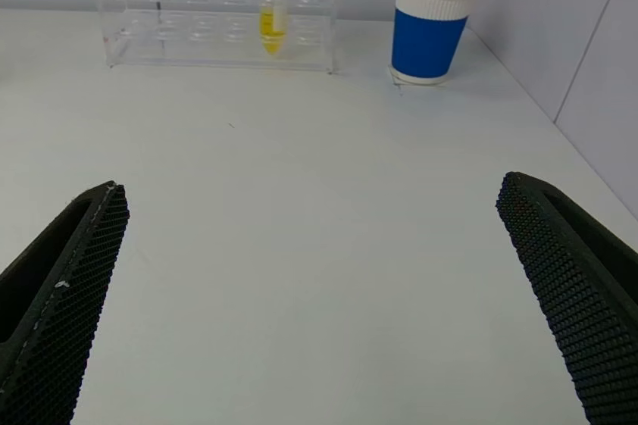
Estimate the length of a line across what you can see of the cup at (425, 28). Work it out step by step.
True size ≈ 6.3 cm
Edges: (394, 26), (462, 31)
Apparent size = sqrt((462 - 394)^2 + (31 - 26)^2) = 68 px
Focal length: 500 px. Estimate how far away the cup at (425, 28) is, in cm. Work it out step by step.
Depth = focal length * true size / apparent size = 500 * 6.3 / 68 = 46.3 cm
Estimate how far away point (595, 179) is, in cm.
38.2
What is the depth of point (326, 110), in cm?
45.3
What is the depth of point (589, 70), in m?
0.400
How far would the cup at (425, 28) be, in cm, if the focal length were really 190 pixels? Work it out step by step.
Depth = focal length * true size / apparent size = 190 * 6.3 / 68 = 17.6 cm
